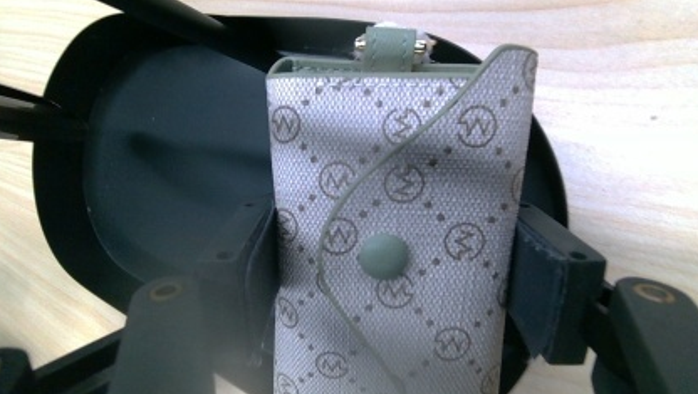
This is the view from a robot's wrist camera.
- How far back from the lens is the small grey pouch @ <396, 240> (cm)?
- About 7 cm
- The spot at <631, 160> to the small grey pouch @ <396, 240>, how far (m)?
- About 0.10 m
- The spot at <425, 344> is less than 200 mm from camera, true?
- Yep
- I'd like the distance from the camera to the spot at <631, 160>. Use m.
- About 0.12 m
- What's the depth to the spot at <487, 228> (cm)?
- About 7 cm
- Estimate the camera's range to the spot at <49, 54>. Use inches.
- About 11 in
